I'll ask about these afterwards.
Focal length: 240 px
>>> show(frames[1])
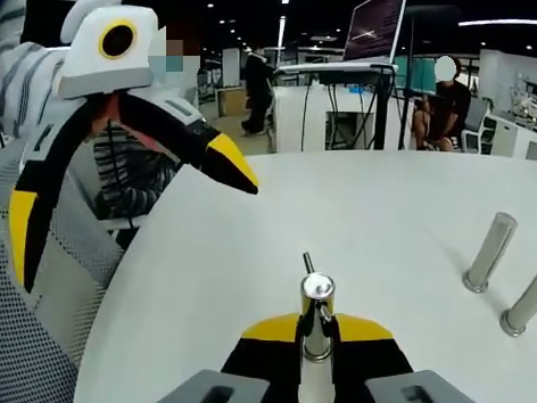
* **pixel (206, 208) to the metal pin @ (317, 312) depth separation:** 7 in
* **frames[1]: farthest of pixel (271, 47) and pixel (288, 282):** pixel (271, 47)
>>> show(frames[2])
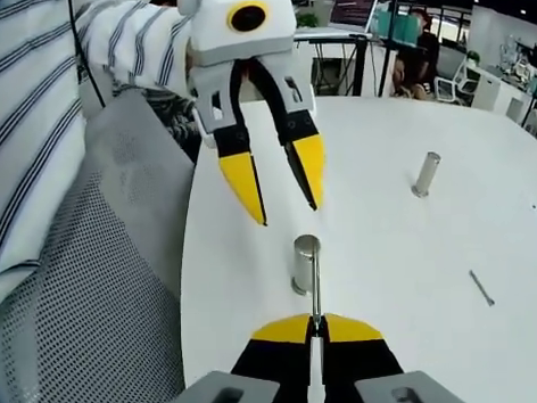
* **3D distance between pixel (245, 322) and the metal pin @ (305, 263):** 3 in
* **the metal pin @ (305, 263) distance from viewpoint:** 7 in
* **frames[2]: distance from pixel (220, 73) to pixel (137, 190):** 7 in
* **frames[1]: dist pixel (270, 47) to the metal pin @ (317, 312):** 217 in
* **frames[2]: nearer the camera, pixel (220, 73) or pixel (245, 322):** pixel (220, 73)
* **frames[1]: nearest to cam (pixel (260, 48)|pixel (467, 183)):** pixel (467, 183)
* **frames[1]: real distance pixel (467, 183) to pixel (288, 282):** 13 in
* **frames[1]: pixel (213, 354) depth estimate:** 5 in
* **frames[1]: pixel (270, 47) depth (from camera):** 176 in
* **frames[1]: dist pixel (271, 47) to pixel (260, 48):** 12 in
